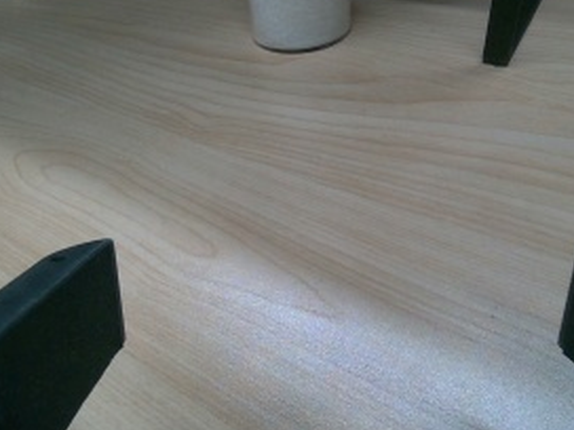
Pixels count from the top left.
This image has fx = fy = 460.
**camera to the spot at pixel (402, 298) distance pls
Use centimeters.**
13.8 centimeters.

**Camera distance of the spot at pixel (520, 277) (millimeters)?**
138 millimeters.

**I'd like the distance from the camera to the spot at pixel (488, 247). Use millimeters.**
147 millimeters.

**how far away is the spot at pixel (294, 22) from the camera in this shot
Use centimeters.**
23.5 centimeters.

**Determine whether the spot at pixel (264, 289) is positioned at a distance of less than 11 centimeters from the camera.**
No.

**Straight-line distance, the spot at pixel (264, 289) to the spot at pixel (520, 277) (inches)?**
3.1 inches.

